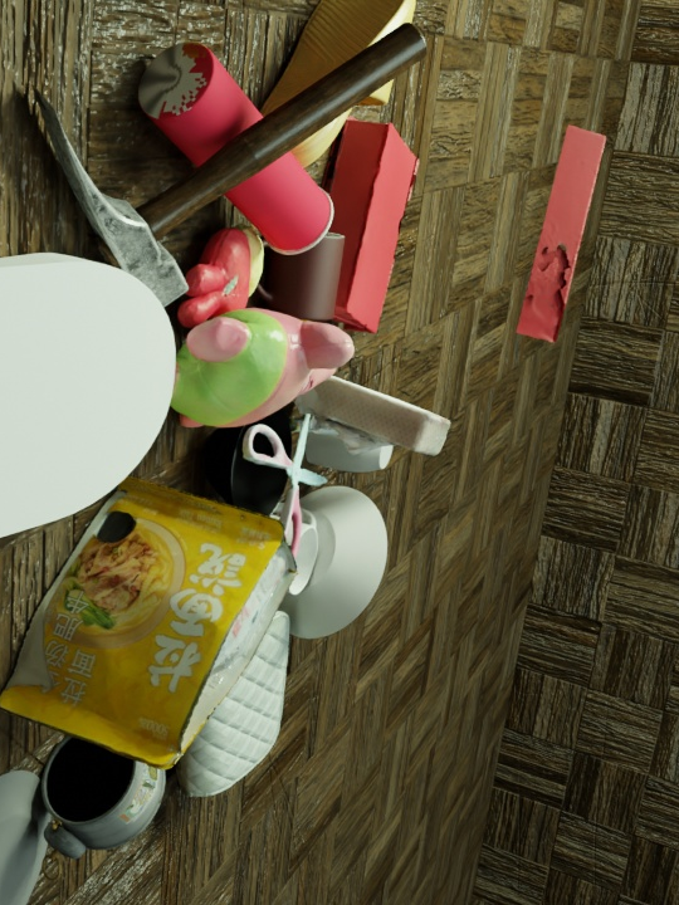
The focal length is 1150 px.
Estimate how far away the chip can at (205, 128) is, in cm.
95.6
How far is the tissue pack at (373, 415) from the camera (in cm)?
123.6
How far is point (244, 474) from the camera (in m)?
1.117
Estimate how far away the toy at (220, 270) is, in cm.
103.1
